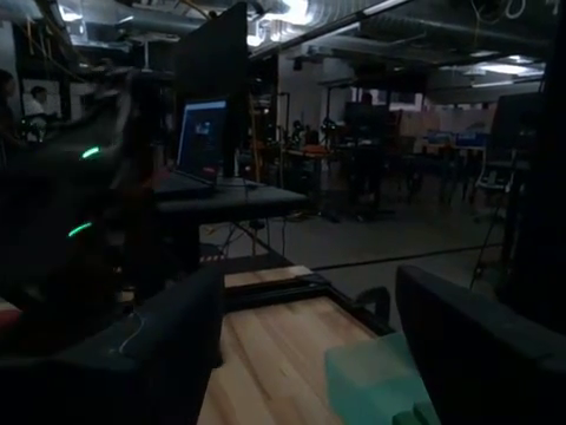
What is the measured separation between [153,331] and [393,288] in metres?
3.026

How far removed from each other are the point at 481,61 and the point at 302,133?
2792 millimetres

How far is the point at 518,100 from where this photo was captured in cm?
288.8

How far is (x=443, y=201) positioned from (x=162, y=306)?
19.055 ft

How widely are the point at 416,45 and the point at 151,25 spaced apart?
3.735m

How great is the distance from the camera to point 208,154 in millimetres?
1148

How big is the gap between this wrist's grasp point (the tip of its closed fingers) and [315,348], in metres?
0.565

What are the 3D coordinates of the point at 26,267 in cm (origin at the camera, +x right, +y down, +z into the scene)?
(-13.7, 2.9, 20.1)

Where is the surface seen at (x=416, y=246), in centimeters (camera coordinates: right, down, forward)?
(135.9, 34.2, 389.9)

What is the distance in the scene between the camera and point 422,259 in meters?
3.526

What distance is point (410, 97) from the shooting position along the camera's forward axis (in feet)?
18.516

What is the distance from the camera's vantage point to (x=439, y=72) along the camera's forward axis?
5.615 m

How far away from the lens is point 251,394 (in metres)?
0.516

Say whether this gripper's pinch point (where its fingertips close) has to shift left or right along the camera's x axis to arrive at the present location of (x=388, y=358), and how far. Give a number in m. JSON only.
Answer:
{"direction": "right", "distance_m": 0.145}

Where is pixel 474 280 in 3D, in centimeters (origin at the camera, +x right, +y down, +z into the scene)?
(154.8, 54.8, 309.4)

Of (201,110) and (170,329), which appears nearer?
(170,329)

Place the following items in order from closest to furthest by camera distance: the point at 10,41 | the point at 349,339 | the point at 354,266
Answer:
1. the point at 349,339
2. the point at 354,266
3. the point at 10,41

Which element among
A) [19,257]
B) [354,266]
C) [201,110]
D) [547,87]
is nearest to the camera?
[19,257]

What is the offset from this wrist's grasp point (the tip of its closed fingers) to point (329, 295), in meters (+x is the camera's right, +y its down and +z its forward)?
(0.090, 0.158, 0.707)

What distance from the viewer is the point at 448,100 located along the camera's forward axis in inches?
222.72

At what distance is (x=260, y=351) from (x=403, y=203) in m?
5.276

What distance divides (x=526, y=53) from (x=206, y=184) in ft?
20.798

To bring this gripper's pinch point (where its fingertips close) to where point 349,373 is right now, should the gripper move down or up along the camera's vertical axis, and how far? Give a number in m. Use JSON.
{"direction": "down", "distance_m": 0.201}

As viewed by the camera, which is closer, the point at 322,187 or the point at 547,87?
the point at 547,87

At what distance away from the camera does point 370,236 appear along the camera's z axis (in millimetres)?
4169

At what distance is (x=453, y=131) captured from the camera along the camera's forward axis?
214.08 inches

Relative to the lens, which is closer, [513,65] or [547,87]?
[547,87]
